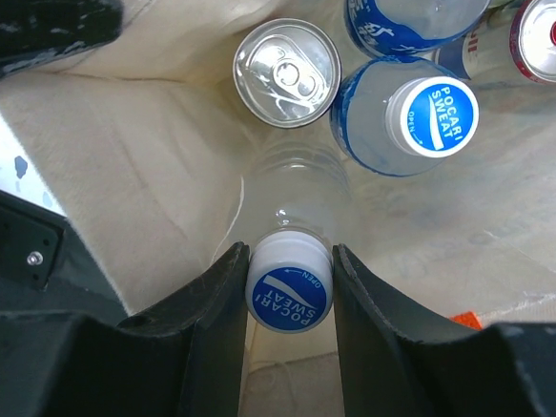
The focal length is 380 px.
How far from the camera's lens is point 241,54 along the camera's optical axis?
0.186 meters

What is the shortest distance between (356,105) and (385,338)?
137 millimetres

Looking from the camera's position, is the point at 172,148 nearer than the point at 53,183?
No

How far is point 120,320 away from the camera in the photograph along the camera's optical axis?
1.299 feet

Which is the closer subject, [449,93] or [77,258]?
[449,93]

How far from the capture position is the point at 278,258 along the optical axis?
0.396ft

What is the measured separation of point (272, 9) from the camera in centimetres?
18.0

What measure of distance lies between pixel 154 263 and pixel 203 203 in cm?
4.7

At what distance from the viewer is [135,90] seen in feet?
0.486

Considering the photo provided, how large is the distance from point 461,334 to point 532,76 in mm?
197

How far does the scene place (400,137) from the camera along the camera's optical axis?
144 mm

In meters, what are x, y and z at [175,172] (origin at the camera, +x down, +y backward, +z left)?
(-0.014, -0.149, 0.040)

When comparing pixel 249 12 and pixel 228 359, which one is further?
pixel 249 12

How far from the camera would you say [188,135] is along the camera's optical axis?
17.6 centimetres

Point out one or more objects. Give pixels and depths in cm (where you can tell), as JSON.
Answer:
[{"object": "red-tab can", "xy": [555, 34], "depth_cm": 19.1}, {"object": "silver can", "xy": [287, 72], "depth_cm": 19.0}, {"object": "clear Pocari Sweat bottle", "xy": [289, 292]}]

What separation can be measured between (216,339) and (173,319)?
0.012 m

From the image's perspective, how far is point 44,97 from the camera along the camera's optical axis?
98 millimetres

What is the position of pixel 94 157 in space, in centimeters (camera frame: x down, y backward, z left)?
(-1.5, -11.0, 5.3)
